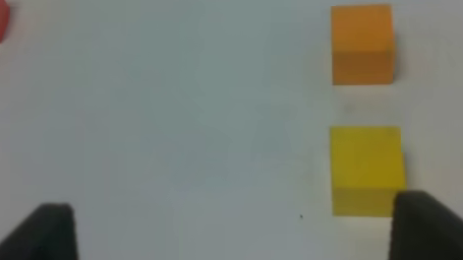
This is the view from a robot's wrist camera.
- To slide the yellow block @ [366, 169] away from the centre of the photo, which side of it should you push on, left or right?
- Left.
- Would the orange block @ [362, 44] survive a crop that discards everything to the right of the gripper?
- No.
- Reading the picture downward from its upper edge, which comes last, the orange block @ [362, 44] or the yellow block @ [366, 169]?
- The yellow block.
